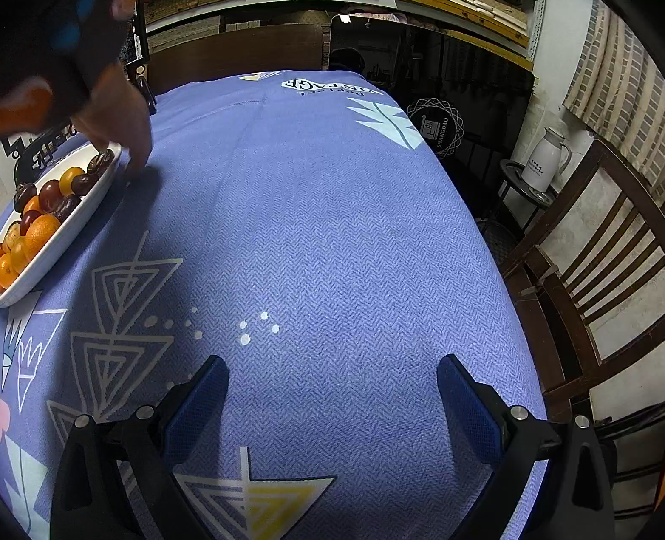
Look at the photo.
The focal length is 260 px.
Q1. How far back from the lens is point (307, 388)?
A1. 0.104 m

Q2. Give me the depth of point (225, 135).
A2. 0.242 m

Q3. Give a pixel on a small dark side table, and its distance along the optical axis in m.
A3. (514, 182), 0.848 m

